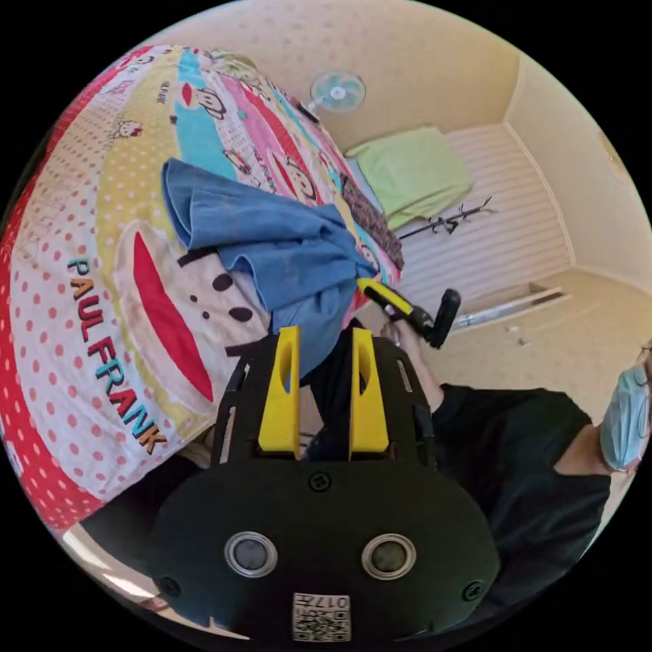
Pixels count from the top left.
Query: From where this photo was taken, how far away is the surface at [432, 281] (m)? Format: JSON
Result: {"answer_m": 2.168}
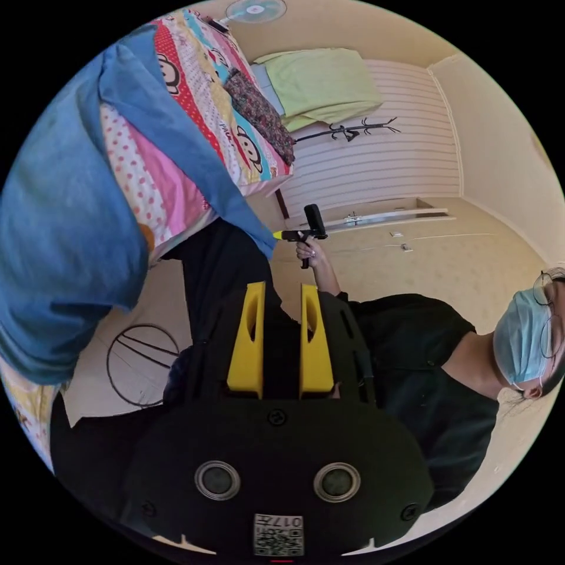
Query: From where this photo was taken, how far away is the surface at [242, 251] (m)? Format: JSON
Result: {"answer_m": 0.397}
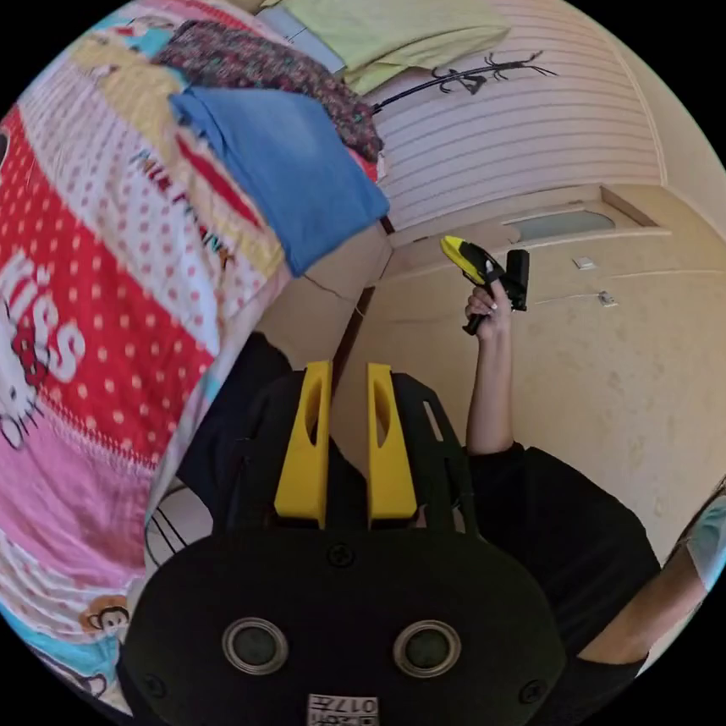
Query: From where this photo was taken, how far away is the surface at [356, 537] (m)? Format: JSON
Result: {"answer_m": 0.049}
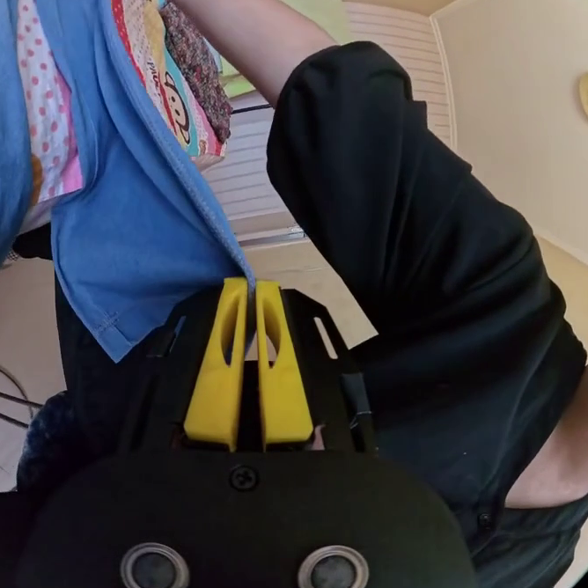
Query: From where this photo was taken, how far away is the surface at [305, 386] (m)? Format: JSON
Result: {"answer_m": 0.075}
